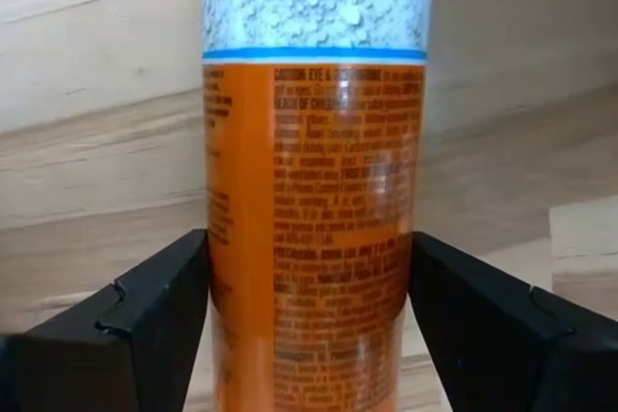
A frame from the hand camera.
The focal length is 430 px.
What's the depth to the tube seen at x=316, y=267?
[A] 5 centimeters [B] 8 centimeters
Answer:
B
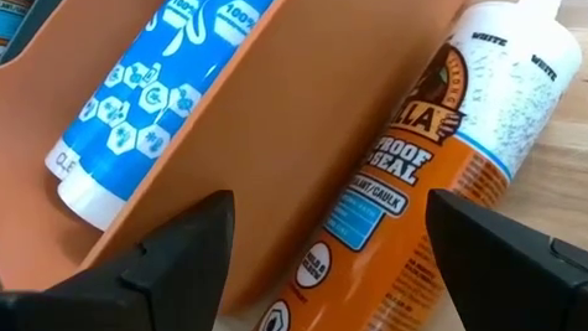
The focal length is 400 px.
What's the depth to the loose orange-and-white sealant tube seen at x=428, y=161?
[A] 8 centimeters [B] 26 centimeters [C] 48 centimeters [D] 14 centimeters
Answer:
D
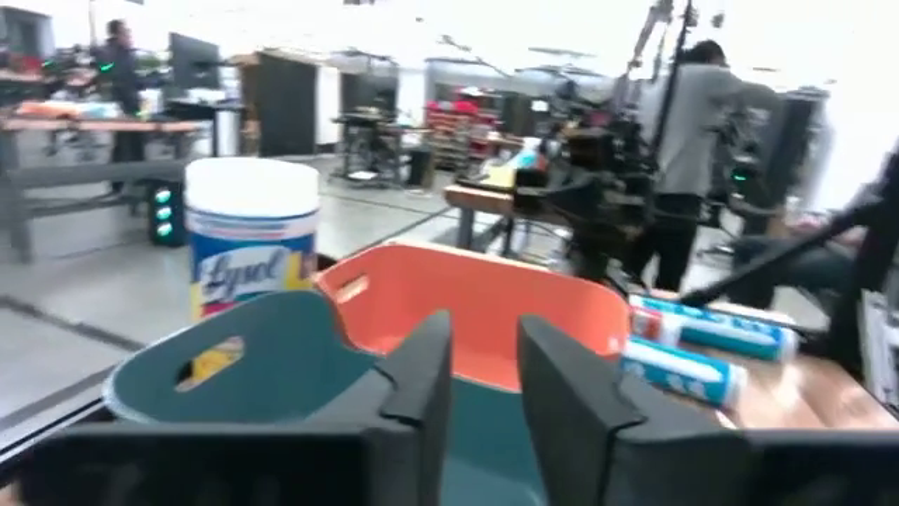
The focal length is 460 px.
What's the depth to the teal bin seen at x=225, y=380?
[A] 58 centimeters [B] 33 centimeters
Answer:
B
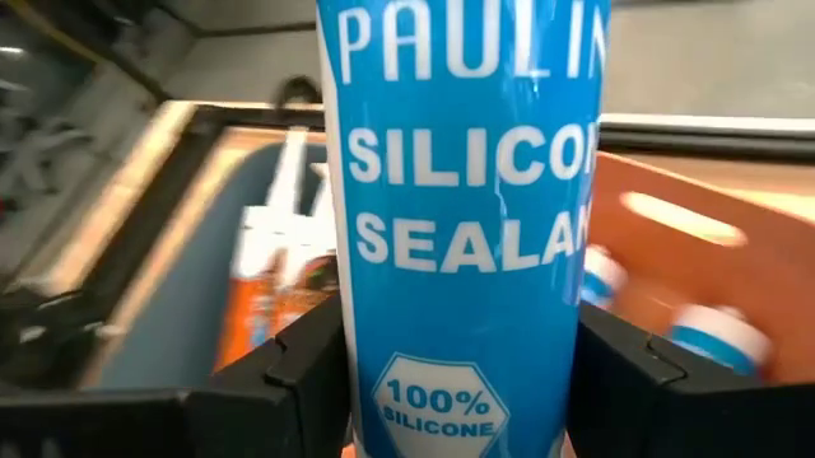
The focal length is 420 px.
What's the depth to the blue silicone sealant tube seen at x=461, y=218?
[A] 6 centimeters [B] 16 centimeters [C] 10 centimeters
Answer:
A
